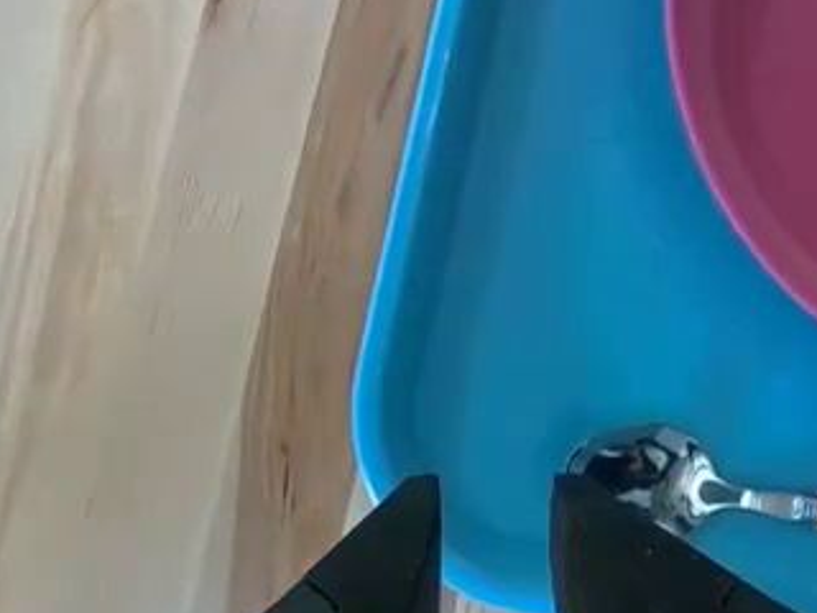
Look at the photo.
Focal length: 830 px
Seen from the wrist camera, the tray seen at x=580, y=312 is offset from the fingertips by 4.3 centimeters to the right.
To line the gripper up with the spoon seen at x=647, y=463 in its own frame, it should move 6.2 centimeters to the right and 6.7 centimeters down.
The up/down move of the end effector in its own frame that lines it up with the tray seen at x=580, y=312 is 2.5 centimeters down.
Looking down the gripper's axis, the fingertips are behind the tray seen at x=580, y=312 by 18.6 centimeters.
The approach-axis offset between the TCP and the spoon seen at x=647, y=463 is 15.3 centimeters.
